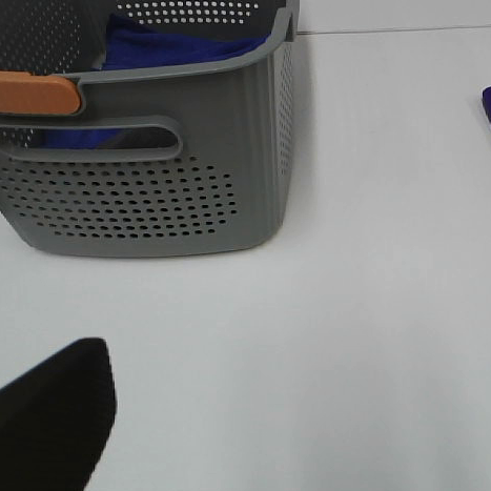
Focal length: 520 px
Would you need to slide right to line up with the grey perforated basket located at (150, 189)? no
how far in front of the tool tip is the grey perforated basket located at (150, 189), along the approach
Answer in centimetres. Approximately 26.3cm.
